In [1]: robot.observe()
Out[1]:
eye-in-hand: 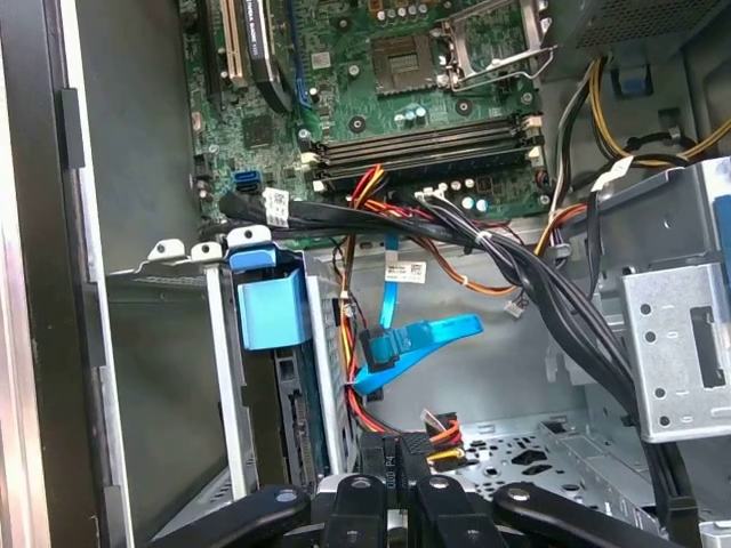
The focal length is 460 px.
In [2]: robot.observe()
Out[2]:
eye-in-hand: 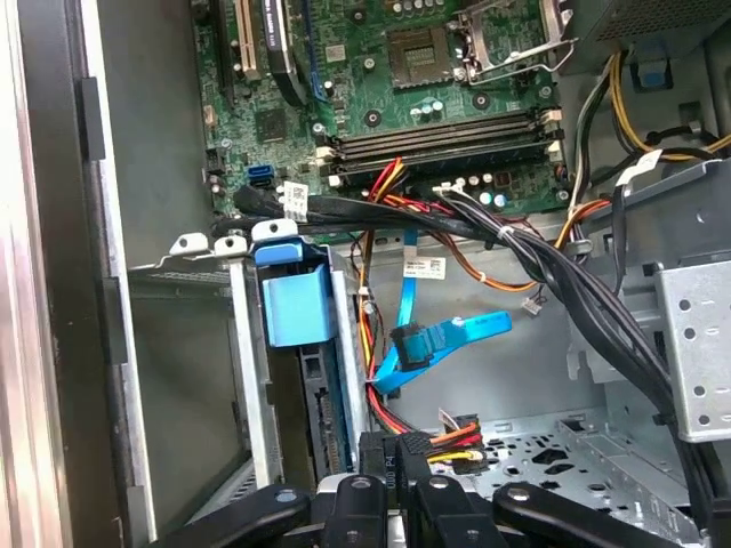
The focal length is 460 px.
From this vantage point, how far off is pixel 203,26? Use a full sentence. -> The estimated depth of pixel 203,26 from the camera is 32.7 cm.
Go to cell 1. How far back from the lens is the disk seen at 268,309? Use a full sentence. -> From the look of it, the disk seen at 268,309 is 17.7 cm from the camera.
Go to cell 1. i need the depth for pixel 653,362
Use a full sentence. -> Along the camera's viewing axis, pixel 653,362 is 16.1 cm out.
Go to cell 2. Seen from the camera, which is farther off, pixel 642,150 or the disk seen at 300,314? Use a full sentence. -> Comparing the disk seen at 300,314 and pixel 642,150, the more distant object is pixel 642,150.
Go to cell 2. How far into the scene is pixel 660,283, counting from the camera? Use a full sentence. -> The distance between the lens and pixel 660,283 is 15.9 cm.
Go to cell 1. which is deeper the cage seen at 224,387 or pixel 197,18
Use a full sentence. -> In terms of distance to the camera, between the cage seen at 224,387 and pixel 197,18 the larger belongs to pixel 197,18.
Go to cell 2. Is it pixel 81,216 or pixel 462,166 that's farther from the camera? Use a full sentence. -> Of pixel 81,216 and pixel 462,166, the more distant from the viewpoint is pixel 462,166.
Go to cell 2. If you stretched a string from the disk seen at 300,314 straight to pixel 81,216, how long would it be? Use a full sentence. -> As the crow flies, the disk seen at 300,314 to pixel 81,216 is 8.6 cm.
